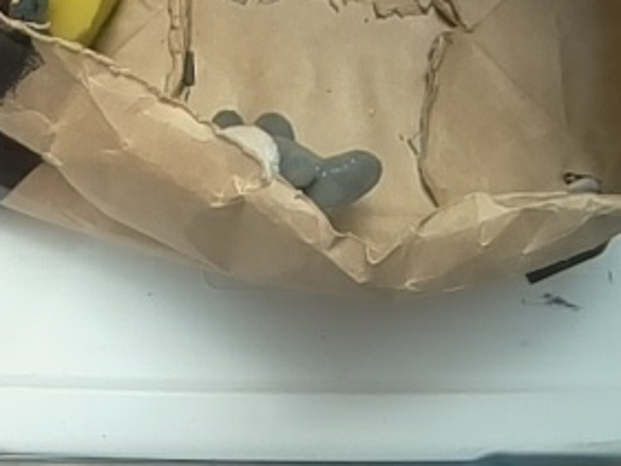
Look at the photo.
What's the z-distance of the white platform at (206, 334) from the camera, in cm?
About 28.2cm.
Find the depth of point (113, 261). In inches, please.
About 11.0in.
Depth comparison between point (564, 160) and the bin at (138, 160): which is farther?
Point (564, 160).
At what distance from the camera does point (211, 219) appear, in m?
About 0.181m.
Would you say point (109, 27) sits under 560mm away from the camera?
Yes.
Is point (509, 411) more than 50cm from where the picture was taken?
No.
